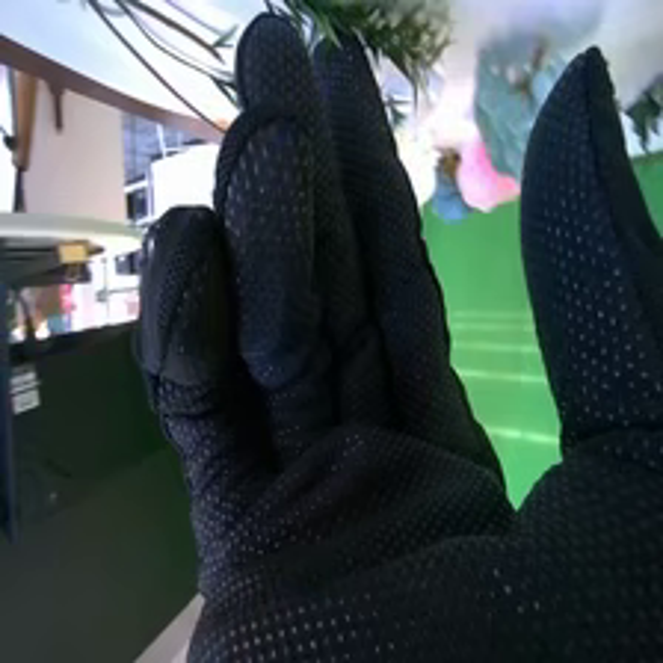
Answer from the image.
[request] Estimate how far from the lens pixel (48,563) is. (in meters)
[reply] 0.522 m.
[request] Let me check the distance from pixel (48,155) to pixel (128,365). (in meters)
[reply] 1.317 m.
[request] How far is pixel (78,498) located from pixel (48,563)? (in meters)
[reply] 0.062 m.
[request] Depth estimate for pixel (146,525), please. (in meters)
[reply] 0.649 m.
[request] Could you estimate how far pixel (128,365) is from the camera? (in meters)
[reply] 0.642 m.
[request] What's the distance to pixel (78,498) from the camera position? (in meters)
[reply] 0.559 m.
